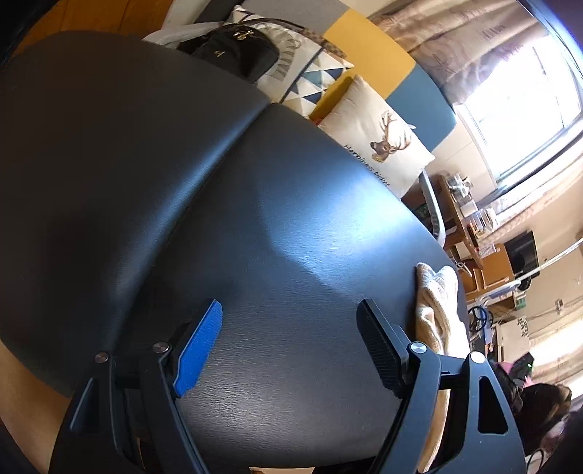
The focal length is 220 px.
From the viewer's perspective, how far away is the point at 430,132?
2.668 feet

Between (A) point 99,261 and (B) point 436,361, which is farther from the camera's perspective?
(A) point 99,261

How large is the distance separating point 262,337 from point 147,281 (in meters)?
0.113

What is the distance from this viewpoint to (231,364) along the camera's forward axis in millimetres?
166

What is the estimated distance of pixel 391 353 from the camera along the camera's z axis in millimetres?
74

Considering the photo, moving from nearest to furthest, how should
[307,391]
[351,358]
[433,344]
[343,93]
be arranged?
[307,391], [351,358], [433,344], [343,93]

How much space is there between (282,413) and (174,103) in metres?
0.399

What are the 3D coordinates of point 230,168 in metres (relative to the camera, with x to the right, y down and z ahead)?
(-0.069, -0.091, 0.255)

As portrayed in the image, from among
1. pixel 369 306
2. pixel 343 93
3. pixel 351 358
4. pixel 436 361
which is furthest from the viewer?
pixel 343 93

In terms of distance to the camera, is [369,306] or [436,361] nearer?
[436,361]

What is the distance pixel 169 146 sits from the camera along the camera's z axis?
0.215 meters

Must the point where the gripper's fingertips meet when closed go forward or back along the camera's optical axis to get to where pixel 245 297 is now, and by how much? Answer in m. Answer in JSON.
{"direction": "forward", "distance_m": 0.070}

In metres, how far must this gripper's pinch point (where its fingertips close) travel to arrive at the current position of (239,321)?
0.079

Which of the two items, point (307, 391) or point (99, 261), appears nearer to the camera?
point (99, 261)

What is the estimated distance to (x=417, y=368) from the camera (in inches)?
2.42

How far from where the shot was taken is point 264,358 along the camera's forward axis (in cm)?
18.4

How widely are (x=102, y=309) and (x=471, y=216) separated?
5.626 feet

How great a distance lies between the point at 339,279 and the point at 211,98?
333 mm

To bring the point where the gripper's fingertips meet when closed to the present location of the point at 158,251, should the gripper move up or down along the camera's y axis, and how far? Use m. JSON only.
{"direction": "up", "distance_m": 0.029}

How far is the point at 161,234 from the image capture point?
0.588 feet

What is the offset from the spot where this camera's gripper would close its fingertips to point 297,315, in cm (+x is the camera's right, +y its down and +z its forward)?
(1.1, 3.9, 9.2)

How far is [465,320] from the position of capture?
1.756 ft

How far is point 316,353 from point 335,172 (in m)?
0.304

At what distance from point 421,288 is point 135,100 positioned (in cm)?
58.4

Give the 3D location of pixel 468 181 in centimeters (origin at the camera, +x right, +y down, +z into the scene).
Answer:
(124.1, -43.0, 112.2)

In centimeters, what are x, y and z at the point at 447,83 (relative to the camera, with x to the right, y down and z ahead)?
(74.2, -74.4, 62.4)

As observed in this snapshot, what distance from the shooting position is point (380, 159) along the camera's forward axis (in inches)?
31.77
